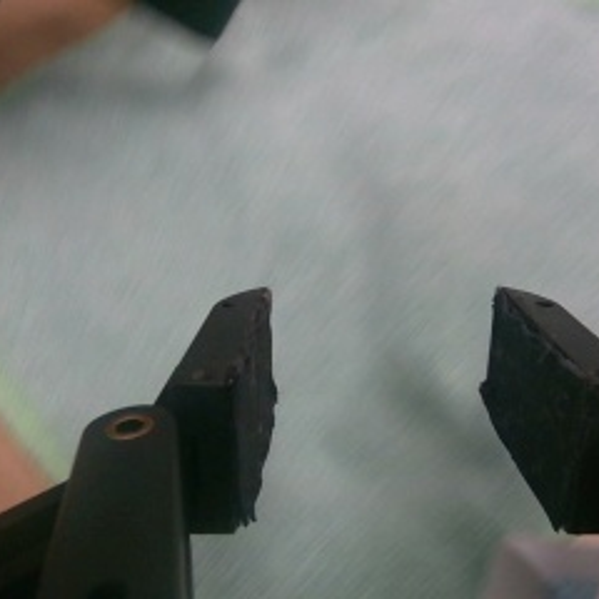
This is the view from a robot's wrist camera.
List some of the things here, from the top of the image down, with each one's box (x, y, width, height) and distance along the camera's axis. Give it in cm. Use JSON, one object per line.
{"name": "black plastic part", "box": [157, 290, 120, 244], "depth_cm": 8.2}
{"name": "black plastic part", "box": [37, 407, 155, 192], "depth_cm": 5.9}

